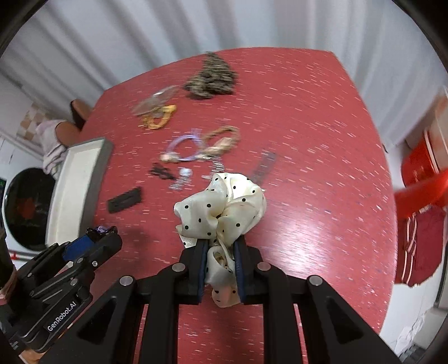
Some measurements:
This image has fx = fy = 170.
The Euclidean distance from the dotted scrunchie at pixel (x=221, y=208) to point (x=144, y=243) measures 17.8 cm.
Depth comparison of the dotted scrunchie at pixel (x=221, y=208) and point (x=152, y=125): the farther is point (x=152, y=125).
Point (x=152, y=125) lies at a distance from point (x=136, y=113) of about 6.6 cm.
The front-to-back separation from point (x=163, y=248) back to point (x=159, y=137) is 6.0 cm.
